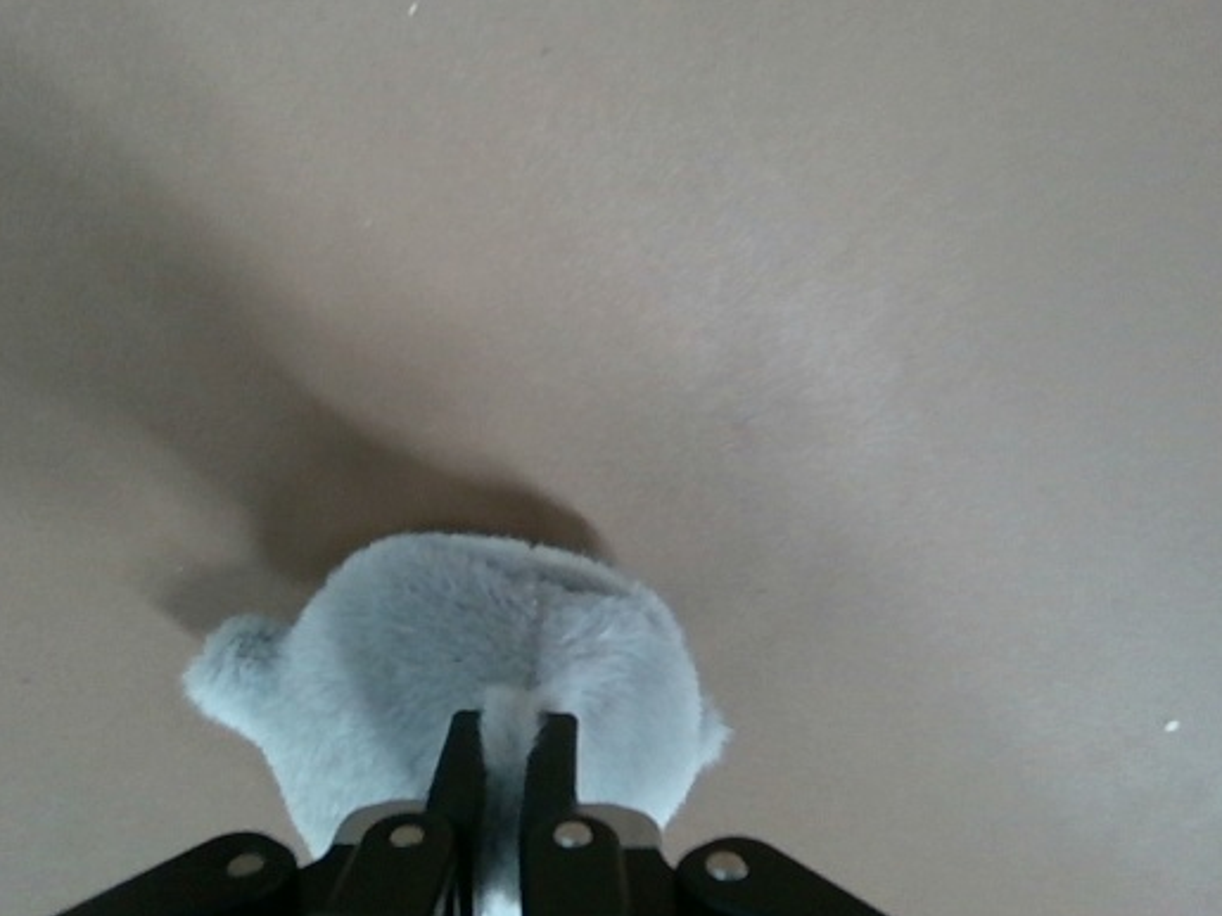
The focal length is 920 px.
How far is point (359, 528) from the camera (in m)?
0.205
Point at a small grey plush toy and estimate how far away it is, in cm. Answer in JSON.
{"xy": [433, 627], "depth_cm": 17.3}
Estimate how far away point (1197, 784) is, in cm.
29.0
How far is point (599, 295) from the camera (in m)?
0.193
